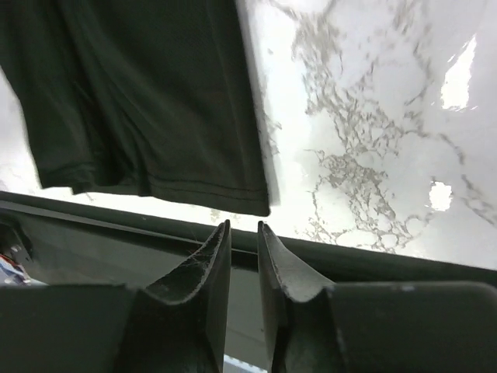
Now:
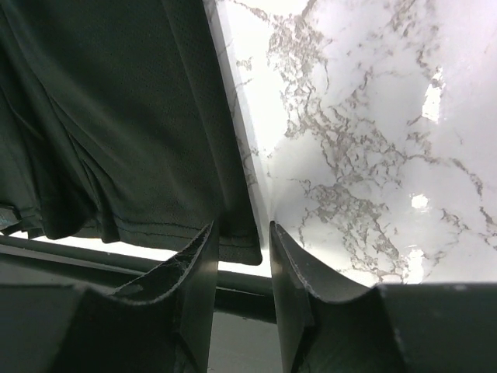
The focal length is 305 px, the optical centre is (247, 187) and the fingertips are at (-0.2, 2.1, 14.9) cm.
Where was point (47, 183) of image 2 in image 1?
[98, 140]
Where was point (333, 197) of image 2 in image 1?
[342, 166]
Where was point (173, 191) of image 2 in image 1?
[200, 153]
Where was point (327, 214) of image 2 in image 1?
[337, 180]
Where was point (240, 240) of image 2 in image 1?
[253, 193]
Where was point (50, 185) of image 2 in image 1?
[100, 142]
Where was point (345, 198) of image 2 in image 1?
[353, 166]
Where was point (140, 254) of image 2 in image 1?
[169, 214]
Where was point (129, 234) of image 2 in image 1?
[159, 189]
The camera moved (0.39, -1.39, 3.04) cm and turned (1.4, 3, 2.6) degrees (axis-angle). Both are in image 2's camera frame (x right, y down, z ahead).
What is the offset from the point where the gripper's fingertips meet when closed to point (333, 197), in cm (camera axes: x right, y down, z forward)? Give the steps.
In image 1: (342, 166)
Lens distortion: small
Corrected for the turn = (342, 166) rotated by (-1.4, -3, -2.6) degrees = (324, 170)
Disparity in y = 170 - 197 = -27 px
Pixels from centre = 170 - 187 = -17 px
Depth = (focal length × move down - pixels from centre × move ahead) / disparity = (305 × (-1.39) - (-17) × 3.04) / (-27) = (-423.95 - (-51.68)) / (-27) = -372.27 / (-27) = 13.8 cm
Right of the camera = (x - centre x) × depth / focal length = (333 - 247) × 13.8 / 305 = 3.9 cm
Down from the camera = (y - centre y) × depth / focal length = (197 - 187) × 13.8 / 305 = 0.5 cm
Offset = (right, down, depth) - fingertips = (3.9, 0.5, 13.8) - (-0.2, 2.1, 14.9) = (4.1, -1.6, -1.1) cm
Would closing now pinch that exact spot? no
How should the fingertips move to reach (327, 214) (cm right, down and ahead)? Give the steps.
In image 1: (337, 180)
Lens distortion: small
Corrected for the turn = (337, 180) rotated by (-1.4, -3, -2.6) degrees = (320, 184)
Disparity in y = 184 - 214 = -30 px
Pixels from centre = 184 - 187 = -3 px
Depth = (focal length × move down - pixels from centre × move ahead) / disparity = (305 × (-1.39) - (-3) × 3.04) / (-30) = (-423.95 - (-9.12)) / (-30) = -414.83 / (-30) = 13.8 cm
Right of the camera = (x - centre x) × depth / focal length = (327 - 247) × 13.8 / 305 = 3.6 cm
Down from the camera = (y - centre y) × depth / focal length = (214 - 187) × 13.8 / 305 = 1.2 cm
Offset = (right, down, depth) - fingertips = (3.6, 1.2, 13.8) - (-0.2, 2.1, 14.9) = (3.8, -0.9, -1.1) cm
Would closing now pinch that exact spot? maybe
